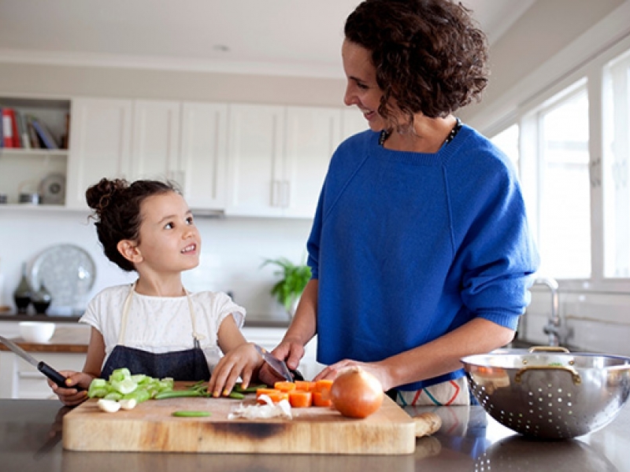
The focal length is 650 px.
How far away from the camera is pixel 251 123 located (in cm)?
463

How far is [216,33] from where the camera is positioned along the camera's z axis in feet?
13.7

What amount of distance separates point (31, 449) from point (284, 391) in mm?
364

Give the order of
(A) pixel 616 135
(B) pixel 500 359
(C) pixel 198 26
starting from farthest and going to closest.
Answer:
(C) pixel 198 26
(A) pixel 616 135
(B) pixel 500 359

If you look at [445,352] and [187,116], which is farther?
[187,116]

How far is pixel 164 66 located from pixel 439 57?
386 cm

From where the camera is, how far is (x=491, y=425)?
105 centimetres

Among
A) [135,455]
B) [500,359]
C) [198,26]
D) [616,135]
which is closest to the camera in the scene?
[135,455]

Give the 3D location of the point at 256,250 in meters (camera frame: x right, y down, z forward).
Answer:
(-0.43, 0.11, 4.84)

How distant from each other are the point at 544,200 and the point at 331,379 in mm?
2841

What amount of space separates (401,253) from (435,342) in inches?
7.4

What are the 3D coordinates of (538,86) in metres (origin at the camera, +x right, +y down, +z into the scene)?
(1.14, -0.76, 3.33)

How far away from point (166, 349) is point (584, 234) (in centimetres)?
228

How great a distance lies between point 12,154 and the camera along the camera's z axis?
475cm

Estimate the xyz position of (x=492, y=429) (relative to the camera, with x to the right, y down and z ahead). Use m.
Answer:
(0.28, 0.30, 1.01)

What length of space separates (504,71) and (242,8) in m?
1.57

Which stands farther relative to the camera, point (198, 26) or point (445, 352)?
point (198, 26)

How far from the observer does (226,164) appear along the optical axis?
4.57 metres

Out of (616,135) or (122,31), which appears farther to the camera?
(122,31)

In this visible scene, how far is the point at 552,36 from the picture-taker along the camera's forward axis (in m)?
3.17

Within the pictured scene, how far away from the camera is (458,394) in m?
1.27

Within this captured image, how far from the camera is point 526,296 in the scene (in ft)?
3.87

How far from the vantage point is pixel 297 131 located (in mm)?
4640
